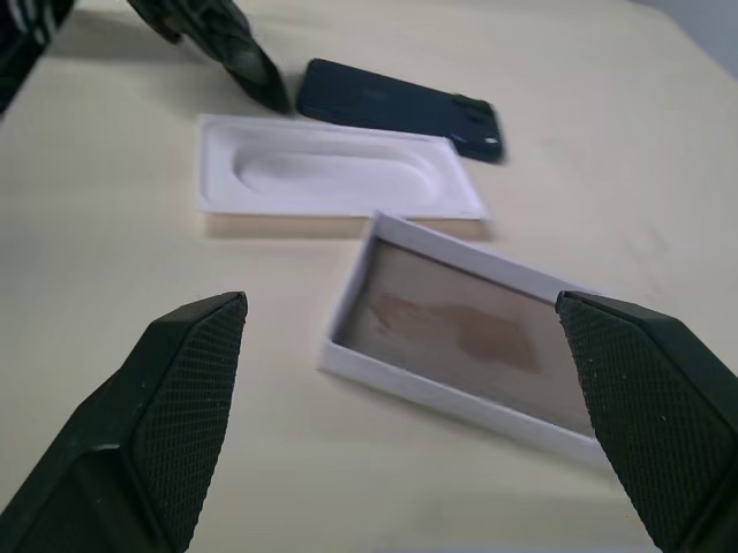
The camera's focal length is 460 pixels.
Between the box @ (461, 333) and the point at (464, 449), how far is it?
Approximately 63 mm.
Is the distance from the camera to the box @ (461, 333) greater than the distance to the point at (272, 181)? True or false?
False.
Roughly how far is the point at (667, 415) from the point at (397, 353) in the actual scene?
Approximately 157 mm.
camera to the point at (165, 380) distance pls
Approximately 63 mm.
What distance separates the point at (506, 324) from the camera?
Approximately 250 mm.
